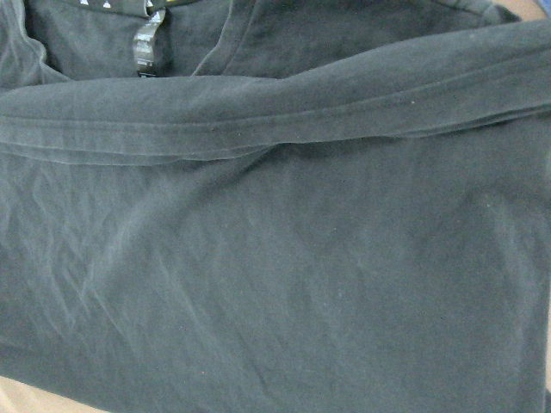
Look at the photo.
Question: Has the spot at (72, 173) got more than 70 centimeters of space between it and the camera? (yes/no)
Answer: no

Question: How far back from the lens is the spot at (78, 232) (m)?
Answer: about 0.333 meters

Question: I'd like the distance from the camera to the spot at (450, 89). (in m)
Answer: about 0.214 meters

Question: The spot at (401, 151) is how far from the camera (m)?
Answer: about 0.235 meters

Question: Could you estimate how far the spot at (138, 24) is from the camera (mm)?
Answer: about 280 millimeters

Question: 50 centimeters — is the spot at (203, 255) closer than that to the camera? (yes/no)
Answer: yes

